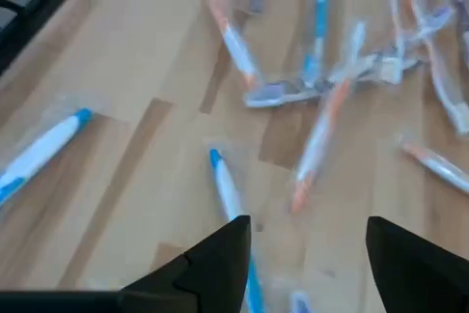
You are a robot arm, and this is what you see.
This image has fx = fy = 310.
For the fingers to line up with the blue-handled toothbrush @ (230, 196), the hand should shift 43 mm to the left.
Along the gripper's pointing direction, the blue-handled toothbrush @ (230, 196) lies ahead of the fingertips by 89 mm.
